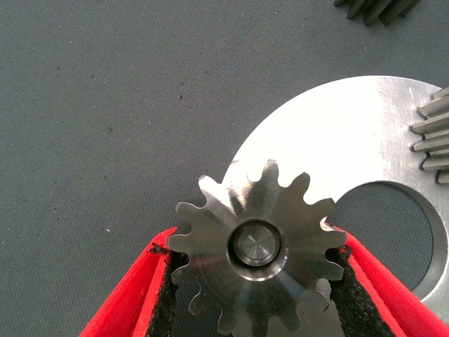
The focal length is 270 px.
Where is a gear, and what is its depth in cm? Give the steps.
Position in the image: (256, 243)
Opposite edges: (174, 271), (341, 231)
Span in pixels = √((341 − 174)² + (271 − 231)²) = 172 px
True span ≈ 4.8 cm
Distance = focal length × true span / span in pixels = 270 × 4.8 / 172 = 7.5 cm
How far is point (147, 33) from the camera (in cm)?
11.4
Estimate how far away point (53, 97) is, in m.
0.11
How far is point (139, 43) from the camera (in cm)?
11.4
